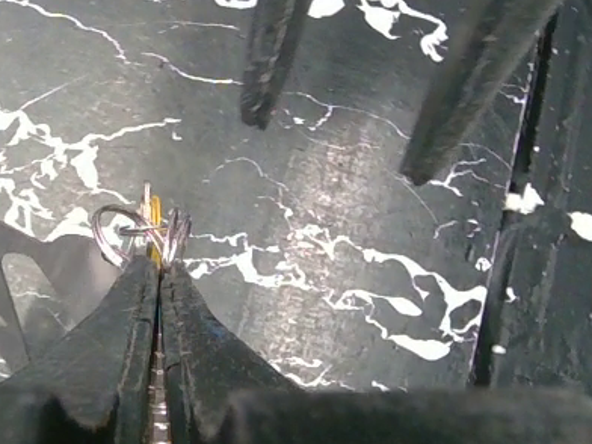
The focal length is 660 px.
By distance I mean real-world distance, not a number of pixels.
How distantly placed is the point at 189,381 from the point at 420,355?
23.8cm

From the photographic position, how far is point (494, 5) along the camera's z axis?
0.11 meters

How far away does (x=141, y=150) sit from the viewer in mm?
290

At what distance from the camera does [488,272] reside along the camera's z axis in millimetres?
319

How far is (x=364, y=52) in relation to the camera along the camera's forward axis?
1.070ft

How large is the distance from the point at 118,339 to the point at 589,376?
0.28 metres

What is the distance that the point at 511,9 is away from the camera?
105mm

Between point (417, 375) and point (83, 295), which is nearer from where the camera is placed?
point (83, 295)

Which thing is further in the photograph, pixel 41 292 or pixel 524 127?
pixel 524 127

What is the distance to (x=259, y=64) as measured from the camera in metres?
0.12

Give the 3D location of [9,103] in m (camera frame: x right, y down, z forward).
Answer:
(-0.130, -0.054, 0.278)

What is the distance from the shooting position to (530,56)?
0.35 meters

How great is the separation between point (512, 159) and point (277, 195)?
116mm

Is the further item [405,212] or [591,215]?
[591,215]

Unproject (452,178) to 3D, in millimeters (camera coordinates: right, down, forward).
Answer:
(71, -21, 324)

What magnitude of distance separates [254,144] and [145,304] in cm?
20.1

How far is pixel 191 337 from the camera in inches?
3.73

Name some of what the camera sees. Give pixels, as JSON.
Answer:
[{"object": "keyring", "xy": [121, 228]}]
